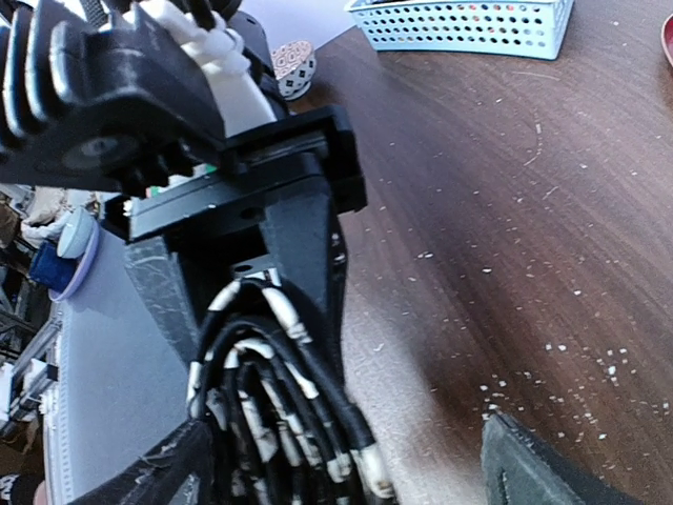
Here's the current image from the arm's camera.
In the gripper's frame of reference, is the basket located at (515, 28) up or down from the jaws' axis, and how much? up by 19.0 cm
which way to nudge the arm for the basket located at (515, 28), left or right right
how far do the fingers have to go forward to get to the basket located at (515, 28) 32.5 cm
